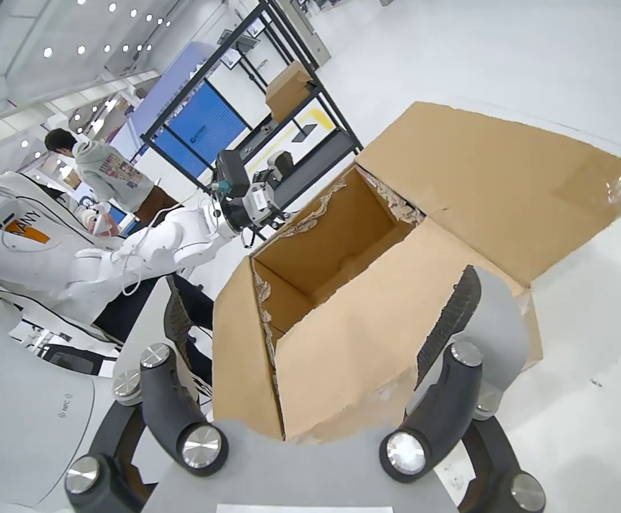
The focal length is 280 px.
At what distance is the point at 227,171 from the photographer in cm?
40.1

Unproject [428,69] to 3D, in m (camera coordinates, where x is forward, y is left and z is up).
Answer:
(2.034, -0.876, 1.412)

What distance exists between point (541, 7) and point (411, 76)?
89.7 centimetres

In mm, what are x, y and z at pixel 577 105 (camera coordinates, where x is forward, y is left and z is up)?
(1074, -1135, 646)

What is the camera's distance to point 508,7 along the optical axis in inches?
70.63

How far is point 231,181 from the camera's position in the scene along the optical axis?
1.309 ft

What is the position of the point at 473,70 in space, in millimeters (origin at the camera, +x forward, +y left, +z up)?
(1674, -1022, 1174)

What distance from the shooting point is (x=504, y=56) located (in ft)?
5.073

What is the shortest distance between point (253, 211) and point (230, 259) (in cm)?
214.2

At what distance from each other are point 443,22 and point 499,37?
0.907m

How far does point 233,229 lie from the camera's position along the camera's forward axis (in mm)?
504

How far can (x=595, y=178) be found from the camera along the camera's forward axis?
0.190 meters

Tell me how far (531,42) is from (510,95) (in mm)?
467

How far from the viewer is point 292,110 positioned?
4.290 feet

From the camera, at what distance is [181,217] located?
49.7 cm

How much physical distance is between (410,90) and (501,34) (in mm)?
652

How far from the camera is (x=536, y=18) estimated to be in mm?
1532

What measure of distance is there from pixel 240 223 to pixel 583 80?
1.653 m
